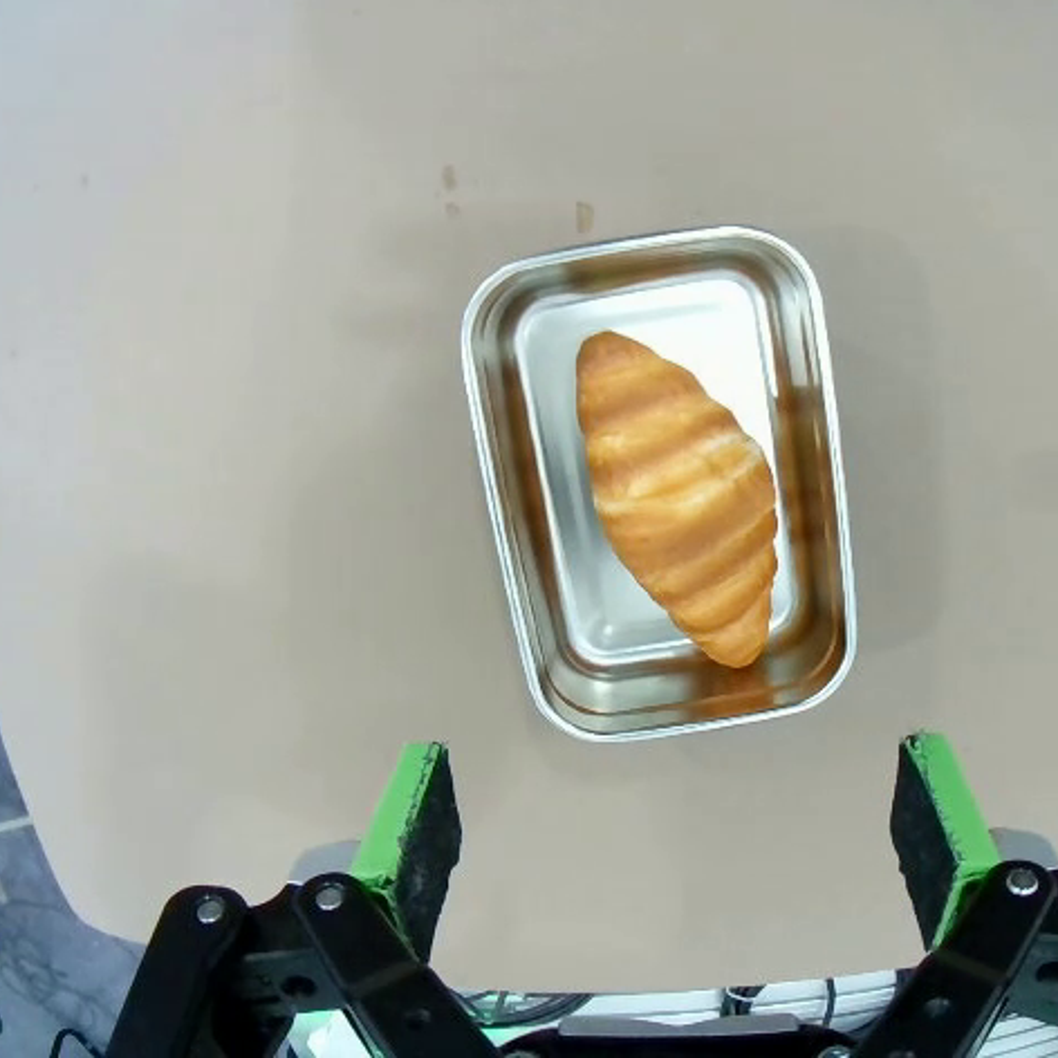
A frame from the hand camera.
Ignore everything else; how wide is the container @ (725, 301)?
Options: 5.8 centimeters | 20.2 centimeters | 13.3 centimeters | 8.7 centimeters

13.3 centimeters

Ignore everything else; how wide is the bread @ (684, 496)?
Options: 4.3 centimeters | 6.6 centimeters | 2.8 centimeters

6.6 centimeters

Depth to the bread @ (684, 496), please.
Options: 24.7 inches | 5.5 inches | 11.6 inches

11.6 inches

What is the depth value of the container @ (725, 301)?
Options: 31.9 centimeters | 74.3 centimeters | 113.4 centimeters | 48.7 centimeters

31.9 centimeters

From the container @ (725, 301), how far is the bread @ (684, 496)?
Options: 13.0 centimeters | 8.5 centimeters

8.5 centimeters

